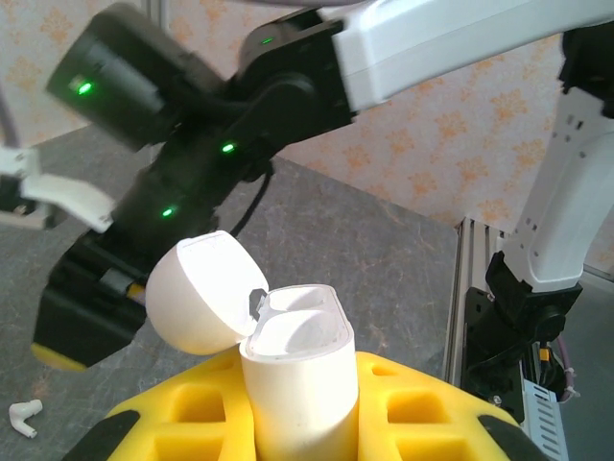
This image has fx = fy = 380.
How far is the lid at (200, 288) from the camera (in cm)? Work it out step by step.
Real size: about 1.9 cm
Endpoints: (173, 248), (236, 342)
Size in pixels = sqrt((236 - 173)^2 + (342 - 248)^2) = 113 px
Distance from the camera = focal length * real size / size in pixels = 380 * 1.9 / 113 = 6.4 cm
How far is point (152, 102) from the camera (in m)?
0.216
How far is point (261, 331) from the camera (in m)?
0.067
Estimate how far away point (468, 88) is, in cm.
62.9
